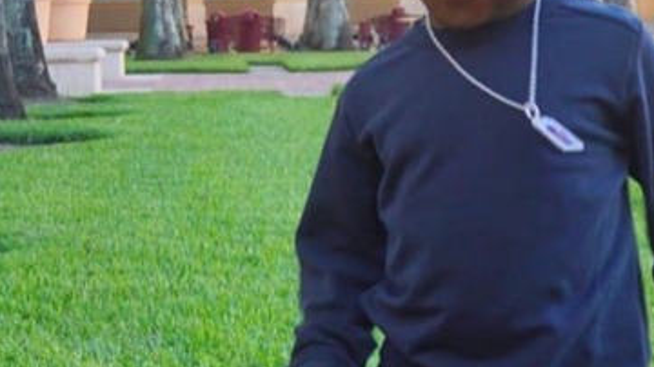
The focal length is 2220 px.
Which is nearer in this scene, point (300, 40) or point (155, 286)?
point (155, 286)

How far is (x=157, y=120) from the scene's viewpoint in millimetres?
18076

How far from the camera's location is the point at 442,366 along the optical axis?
2999mm

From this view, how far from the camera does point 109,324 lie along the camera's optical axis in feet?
23.0

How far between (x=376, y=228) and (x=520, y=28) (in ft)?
1.29

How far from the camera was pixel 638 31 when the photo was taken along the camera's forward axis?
10.1 feet

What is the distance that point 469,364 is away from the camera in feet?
9.80

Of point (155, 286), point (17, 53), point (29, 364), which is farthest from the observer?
point (17, 53)

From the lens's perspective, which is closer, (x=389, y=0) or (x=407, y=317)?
(x=407, y=317)

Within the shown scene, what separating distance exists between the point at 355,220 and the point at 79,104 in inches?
723

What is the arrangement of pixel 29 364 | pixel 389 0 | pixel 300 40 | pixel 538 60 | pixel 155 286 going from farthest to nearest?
1. pixel 389 0
2. pixel 300 40
3. pixel 155 286
4. pixel 29 364
5. pixel 538 60

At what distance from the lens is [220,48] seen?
1762 inches

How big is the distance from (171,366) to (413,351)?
127 inches

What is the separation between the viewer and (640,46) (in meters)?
3.06

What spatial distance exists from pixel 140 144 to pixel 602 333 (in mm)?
12292

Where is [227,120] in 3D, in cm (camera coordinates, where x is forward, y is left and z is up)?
(1801, 80, 51)

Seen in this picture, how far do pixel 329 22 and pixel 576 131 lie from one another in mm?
41018

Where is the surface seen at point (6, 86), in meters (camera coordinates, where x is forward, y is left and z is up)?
(18.31, 2.62, 0.80)

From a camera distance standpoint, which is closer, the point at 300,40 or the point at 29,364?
the point at 29,364

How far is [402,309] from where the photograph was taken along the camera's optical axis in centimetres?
307

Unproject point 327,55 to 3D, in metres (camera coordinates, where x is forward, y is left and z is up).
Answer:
(40.64, -0.02, 2.34)

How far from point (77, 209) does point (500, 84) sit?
780 cm

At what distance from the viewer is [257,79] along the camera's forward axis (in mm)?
30243
